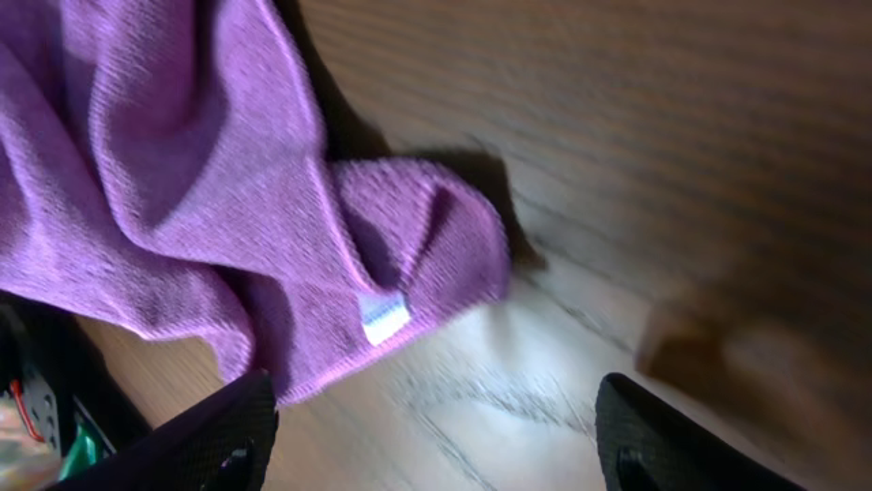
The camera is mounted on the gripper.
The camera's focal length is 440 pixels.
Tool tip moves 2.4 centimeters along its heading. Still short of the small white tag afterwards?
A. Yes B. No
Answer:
A
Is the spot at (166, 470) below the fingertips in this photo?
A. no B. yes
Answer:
B
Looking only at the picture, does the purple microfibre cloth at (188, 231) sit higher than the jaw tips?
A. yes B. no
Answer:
A
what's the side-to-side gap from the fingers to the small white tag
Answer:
1.4 centimeters left
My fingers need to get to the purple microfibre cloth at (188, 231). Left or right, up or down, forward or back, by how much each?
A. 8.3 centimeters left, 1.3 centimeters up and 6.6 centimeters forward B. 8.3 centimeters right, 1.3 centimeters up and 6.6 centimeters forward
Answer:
A
